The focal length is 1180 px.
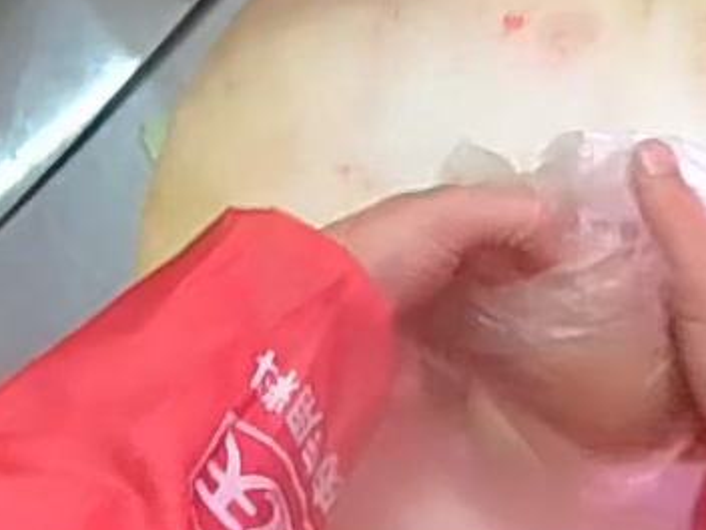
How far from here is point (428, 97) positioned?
0.563 meters

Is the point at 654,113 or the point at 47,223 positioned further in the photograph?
the point at 47,223

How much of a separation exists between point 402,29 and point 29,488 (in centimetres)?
31.1

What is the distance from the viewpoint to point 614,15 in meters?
0.552

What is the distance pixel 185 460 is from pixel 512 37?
29.9 cm

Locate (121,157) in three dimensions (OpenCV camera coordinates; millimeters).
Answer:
(-120, -56, 623)

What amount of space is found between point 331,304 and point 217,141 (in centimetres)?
19.1

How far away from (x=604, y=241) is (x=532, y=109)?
129 mm

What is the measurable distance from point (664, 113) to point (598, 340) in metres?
0.152

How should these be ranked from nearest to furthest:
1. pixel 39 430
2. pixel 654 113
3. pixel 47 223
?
pixel 39 430
pixel 654 113
pixel 47 223

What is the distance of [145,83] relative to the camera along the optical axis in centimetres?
61.4

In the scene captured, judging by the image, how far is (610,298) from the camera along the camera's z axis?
1.417 feet

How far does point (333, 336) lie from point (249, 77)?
0.208 metres

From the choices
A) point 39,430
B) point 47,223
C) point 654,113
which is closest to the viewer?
point 39,430

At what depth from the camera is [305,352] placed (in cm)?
39.3

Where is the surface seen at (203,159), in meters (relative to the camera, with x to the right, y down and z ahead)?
(-0.071, -0.050, 0.572)

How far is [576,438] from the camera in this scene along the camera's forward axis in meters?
0.466

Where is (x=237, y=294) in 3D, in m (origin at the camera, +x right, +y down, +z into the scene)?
(-0.038, 0.010, 0.393)

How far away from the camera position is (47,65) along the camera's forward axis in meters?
0.614

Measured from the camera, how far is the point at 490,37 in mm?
561

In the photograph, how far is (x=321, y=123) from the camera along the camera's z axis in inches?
22.36

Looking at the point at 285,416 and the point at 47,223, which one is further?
the point at 47,223

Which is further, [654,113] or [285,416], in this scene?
[654,113]
